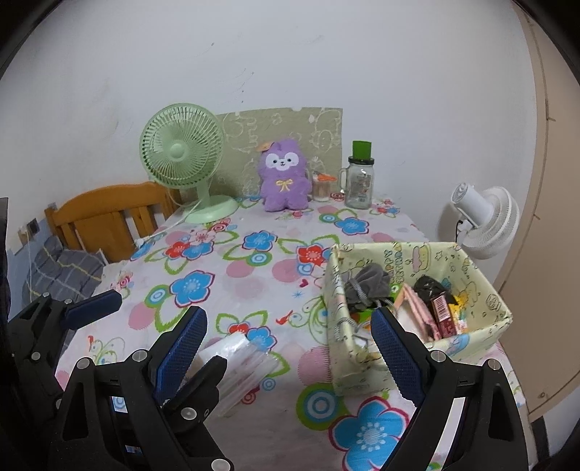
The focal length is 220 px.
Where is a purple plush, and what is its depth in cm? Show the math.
Location: (286, 187)
Edges: (261, 178), (305, 173)
Apparent size = √((305 − 261)² + (178 − 173)²) = 44 px
Physical size ≈ 12.4 cm
Distance from the camera = focal length × physical size / apparent size = 220 × 12.4 / 44 = 62.0 cm
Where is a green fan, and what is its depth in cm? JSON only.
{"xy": [182, 139], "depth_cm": 41.8}
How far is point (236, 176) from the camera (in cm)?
69.4
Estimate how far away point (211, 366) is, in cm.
10.4
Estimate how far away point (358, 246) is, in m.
0.27
